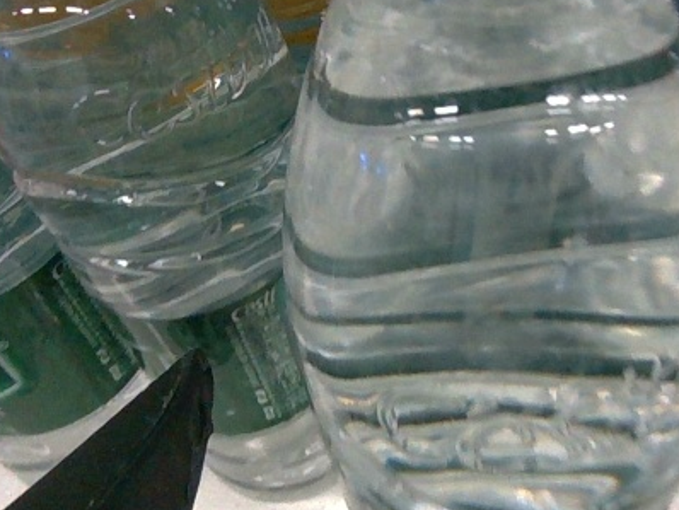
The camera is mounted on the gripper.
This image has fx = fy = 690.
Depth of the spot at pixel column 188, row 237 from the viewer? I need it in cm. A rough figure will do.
About 15 cm.
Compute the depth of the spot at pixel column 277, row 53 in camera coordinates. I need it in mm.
About 134 mm.
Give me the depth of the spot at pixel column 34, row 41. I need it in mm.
About 114 mm.
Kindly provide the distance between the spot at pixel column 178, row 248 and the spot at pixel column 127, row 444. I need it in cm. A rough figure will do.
About 7 cm.
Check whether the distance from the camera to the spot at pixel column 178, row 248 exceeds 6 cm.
Yes.
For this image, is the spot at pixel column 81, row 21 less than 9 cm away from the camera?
No.
